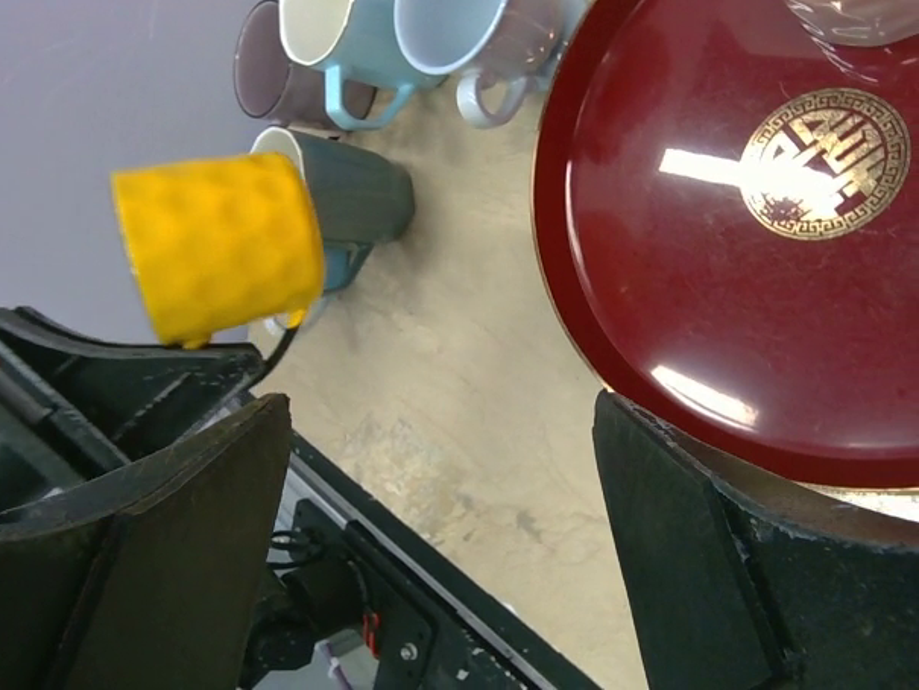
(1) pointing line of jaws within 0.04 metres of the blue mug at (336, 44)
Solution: no
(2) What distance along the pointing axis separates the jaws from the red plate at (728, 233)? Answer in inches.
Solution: 6.3 inches
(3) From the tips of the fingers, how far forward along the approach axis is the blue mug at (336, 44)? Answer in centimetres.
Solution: 28.5 centimetres
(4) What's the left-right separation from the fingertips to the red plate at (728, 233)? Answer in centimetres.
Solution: right by 15.0 centimetres
